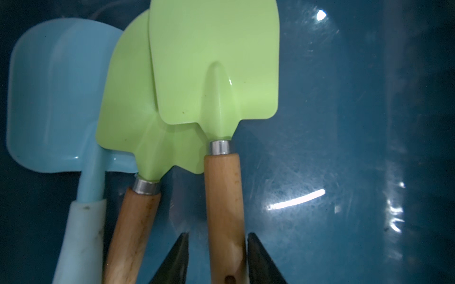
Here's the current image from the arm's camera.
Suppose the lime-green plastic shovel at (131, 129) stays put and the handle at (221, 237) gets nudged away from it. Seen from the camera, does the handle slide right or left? right
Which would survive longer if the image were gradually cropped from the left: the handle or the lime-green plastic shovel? the handle
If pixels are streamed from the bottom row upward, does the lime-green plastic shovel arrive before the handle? no
